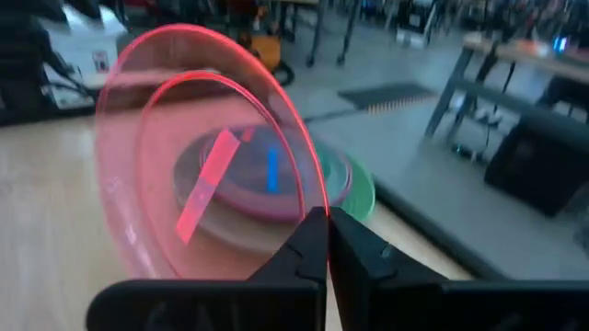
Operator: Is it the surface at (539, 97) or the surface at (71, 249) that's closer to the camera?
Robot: I'd say the surface at (71, 249).
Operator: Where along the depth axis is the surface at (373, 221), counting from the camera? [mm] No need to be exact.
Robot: Roughly 400 mm.
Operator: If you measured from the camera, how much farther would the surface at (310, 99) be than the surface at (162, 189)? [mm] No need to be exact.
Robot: About 2709 mm further away.
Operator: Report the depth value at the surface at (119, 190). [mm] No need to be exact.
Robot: It's roughly 142 mm from the lens.
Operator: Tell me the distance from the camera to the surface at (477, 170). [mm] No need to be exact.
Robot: 2290 mm from the camera.
